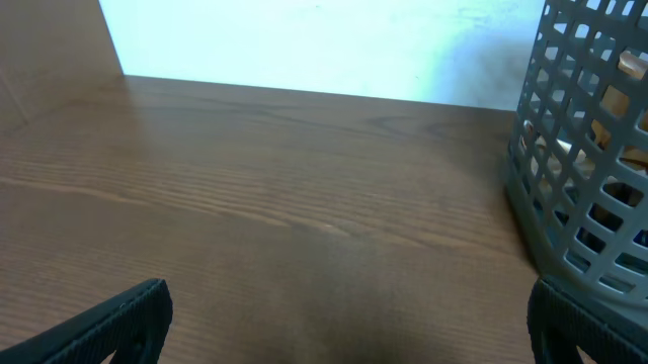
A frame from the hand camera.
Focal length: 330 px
Work out whether the point at (95, 264) or the point at (17, 86) is the more distant one.

point at (17, 86)

How far back from the lens is the point at (222, 168), in inches?

16.5

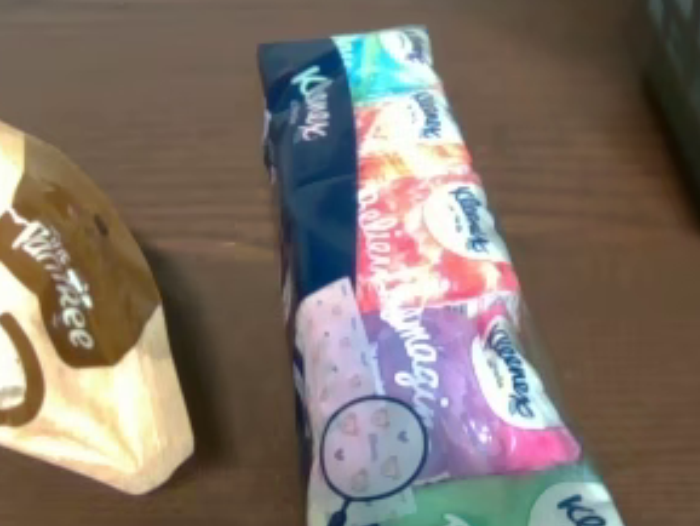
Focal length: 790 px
Work out whether the point at (119, 78) or the point at (400, 105) is the more distant one.

point at (119, 78)

How far back from the lens is the point at (672, 439), in inches?

10.0

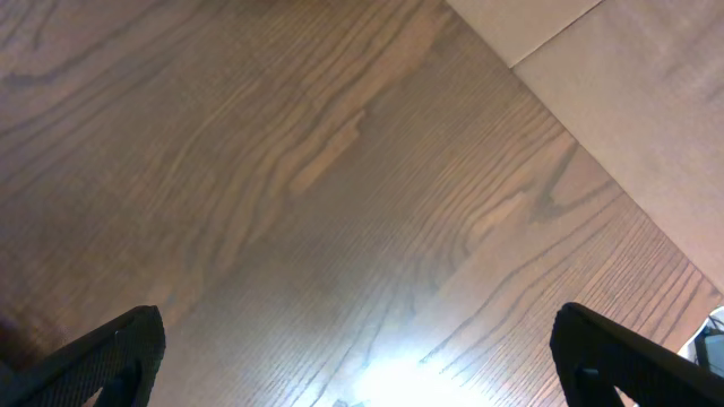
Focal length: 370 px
How far back from the lens is the point at (487, 211), in inches?

16.3

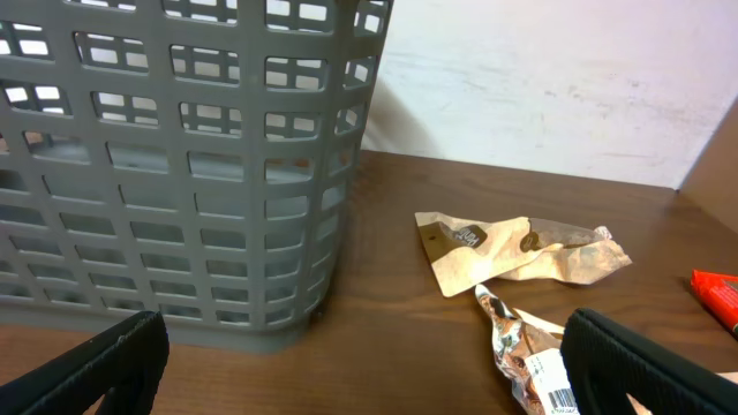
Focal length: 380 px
How far back from the lens is the point at (652, 273), in inches?

16.8

